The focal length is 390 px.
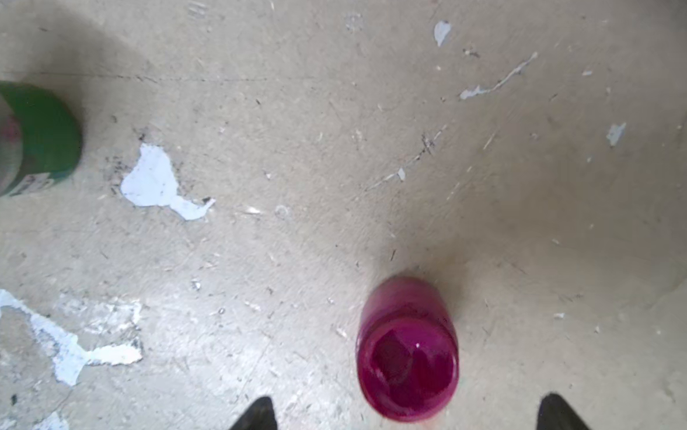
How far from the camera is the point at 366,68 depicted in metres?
0.14

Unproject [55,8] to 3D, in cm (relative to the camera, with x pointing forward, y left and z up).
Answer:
(14.5, 9.4, 6.5)

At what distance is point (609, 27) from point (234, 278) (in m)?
0.16

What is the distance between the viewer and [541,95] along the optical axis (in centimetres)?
12.8

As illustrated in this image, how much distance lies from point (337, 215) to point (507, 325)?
0.246 ft

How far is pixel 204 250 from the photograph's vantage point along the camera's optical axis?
5.98 inches

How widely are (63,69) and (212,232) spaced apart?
0.230 feet

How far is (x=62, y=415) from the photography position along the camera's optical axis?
16.8 centimetres

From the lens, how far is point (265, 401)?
98mm

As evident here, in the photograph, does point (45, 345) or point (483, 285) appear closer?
point (483, 285)

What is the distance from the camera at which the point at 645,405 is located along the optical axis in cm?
14.1

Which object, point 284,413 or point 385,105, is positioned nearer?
point 385,105

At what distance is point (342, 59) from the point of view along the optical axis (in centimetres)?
13.6

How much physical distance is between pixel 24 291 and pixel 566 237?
19.7cm

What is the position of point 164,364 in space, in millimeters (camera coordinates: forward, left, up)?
(161, 64, -51)

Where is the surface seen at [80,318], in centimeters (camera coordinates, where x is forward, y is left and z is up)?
(16.1, 9.3, -3.4)

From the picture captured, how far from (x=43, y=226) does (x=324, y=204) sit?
0.324 ft

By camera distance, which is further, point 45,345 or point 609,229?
point 45,345

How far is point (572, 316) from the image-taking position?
0.14 metres

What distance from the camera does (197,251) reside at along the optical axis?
0.500ft

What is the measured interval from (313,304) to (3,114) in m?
0.10
